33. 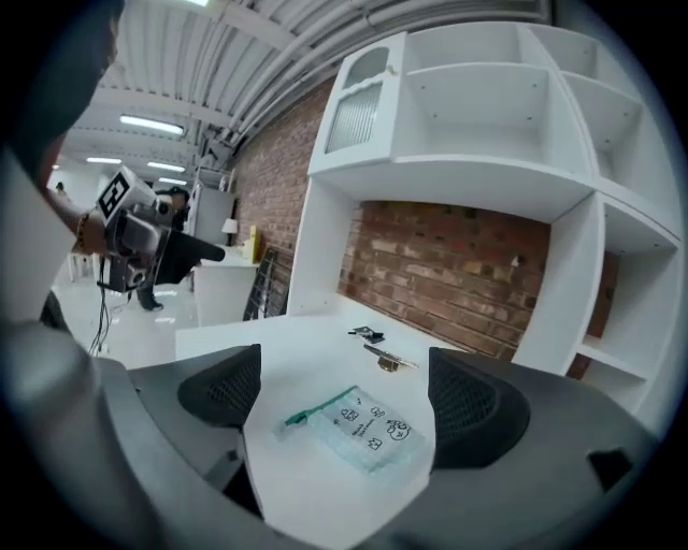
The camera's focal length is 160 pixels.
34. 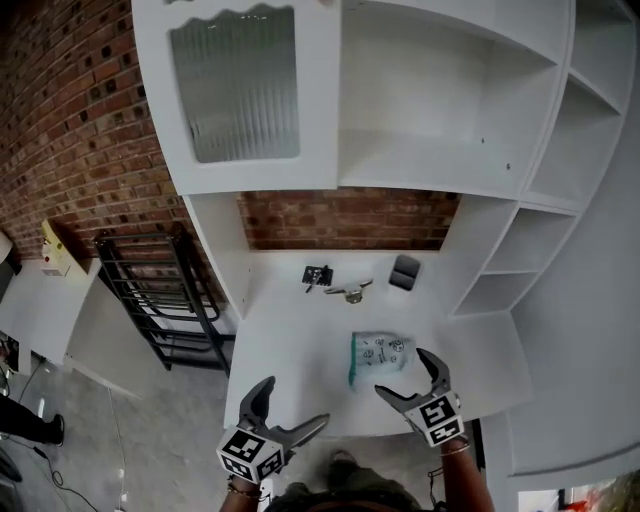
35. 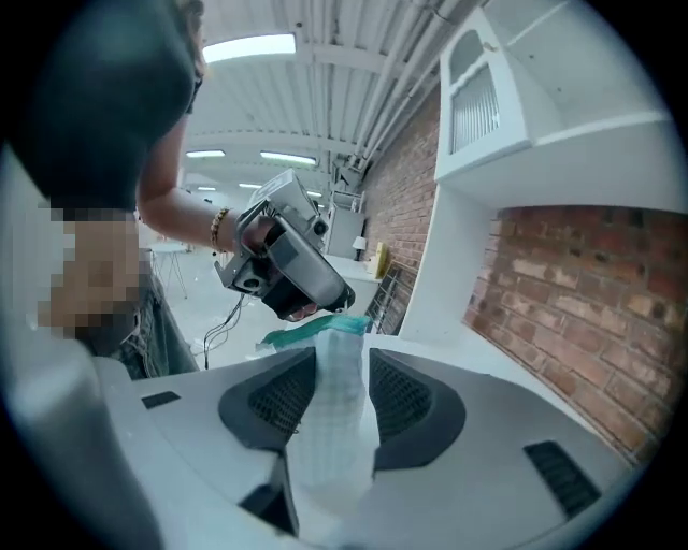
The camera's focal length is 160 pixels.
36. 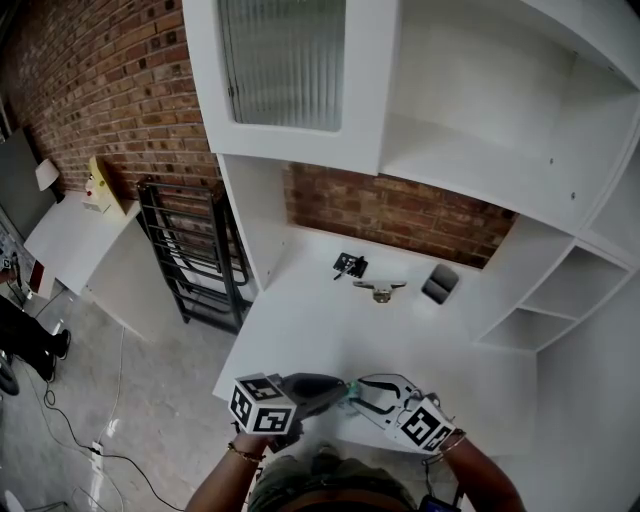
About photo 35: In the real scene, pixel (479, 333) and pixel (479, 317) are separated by 60 millimeters, point to point.
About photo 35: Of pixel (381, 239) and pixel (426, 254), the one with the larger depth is pixel (381, 239).
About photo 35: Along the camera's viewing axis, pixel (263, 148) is 2740 millimeters out.
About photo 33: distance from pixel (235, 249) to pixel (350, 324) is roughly 1768 millimeters
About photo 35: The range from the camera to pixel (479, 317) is 487 millimeters.
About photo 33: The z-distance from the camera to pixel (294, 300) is 572 millimeters.
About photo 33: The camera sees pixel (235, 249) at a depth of 1708 millimeters.
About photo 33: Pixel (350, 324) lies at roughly 611 millimeters from the camera.
